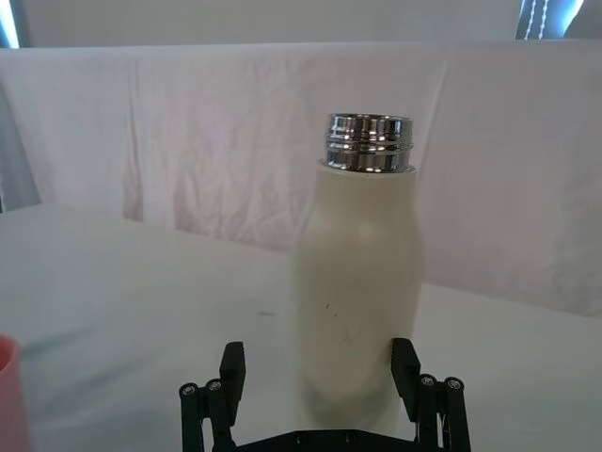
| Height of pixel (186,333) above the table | 0.0 centimetres |
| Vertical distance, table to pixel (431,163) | 15.2 centimetres |
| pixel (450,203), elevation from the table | 9.9 centimetres |
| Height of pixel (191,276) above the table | 0.0 centimetres |
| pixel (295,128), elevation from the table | 18.6 centimetres |
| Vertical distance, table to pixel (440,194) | 11.1 centimetres |
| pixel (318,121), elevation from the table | 19.9 centimetres |
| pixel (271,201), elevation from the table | 6.4 centimetres |
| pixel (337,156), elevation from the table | 20.9 centimetres |
